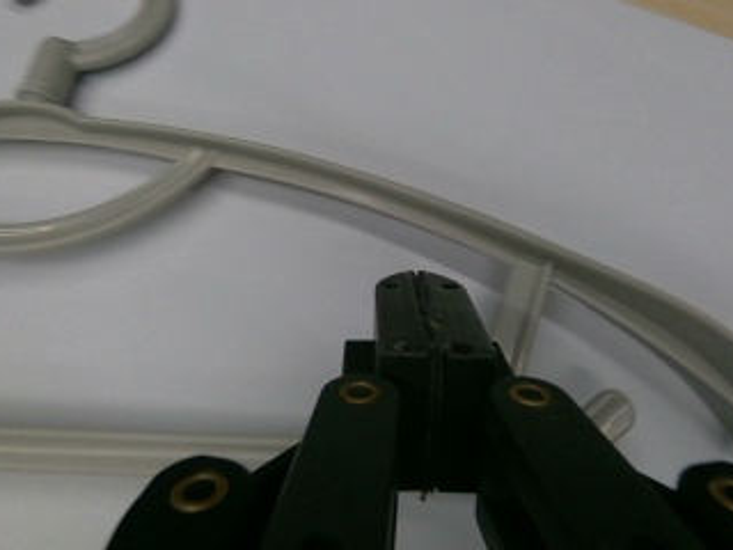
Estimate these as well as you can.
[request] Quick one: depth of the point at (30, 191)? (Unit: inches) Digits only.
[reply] 6.6
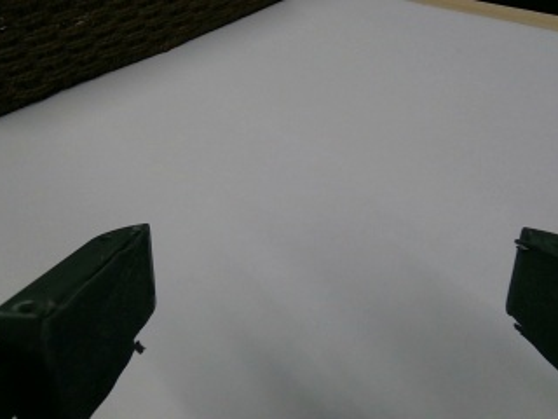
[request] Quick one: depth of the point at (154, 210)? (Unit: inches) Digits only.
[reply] 9.5
